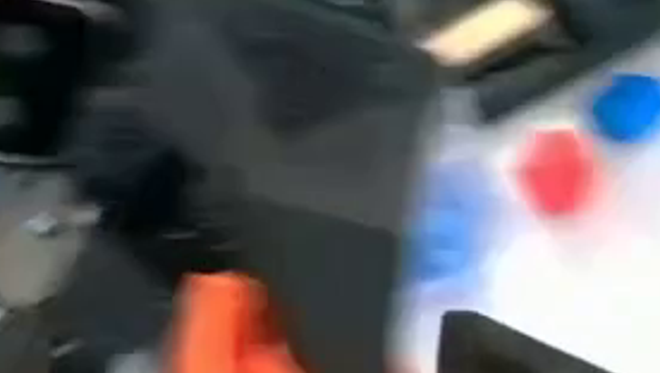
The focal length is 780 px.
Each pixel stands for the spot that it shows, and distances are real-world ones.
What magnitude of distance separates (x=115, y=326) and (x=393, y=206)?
0.236ft

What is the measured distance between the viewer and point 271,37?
143 millimetres

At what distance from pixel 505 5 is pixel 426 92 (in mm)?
496

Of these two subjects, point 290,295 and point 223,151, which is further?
point 223,151

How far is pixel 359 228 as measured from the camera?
13.0 centimetres

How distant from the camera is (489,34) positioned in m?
0.610

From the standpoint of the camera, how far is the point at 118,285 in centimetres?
16.6

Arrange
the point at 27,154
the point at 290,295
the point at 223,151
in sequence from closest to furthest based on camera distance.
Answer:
the point at 290,295, the point at 223,151, the point at 27,154

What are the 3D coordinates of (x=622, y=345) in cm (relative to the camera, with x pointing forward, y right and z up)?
(35.9, 12.1, -6.8)

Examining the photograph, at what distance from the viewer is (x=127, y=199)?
7.19 inches

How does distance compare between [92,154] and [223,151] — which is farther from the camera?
[92,154]

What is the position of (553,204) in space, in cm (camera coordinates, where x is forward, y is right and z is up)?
(44.6, 11.5, -1.0)

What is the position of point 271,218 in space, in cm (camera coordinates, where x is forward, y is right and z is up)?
(12.3, -1.0, -0.5)

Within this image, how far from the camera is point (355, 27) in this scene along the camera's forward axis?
14.7cm

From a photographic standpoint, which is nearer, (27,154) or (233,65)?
(233,65)

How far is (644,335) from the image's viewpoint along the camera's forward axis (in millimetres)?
358

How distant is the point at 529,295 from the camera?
41.1 centimetres

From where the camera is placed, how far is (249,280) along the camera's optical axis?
123 millimetres

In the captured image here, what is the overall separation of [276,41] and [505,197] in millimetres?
359

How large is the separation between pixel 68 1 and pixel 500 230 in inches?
13.23

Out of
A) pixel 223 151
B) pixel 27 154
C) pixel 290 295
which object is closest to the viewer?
pixel 290 295

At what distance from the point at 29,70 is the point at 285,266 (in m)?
0.090

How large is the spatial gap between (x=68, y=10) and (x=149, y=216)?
0.051 metres
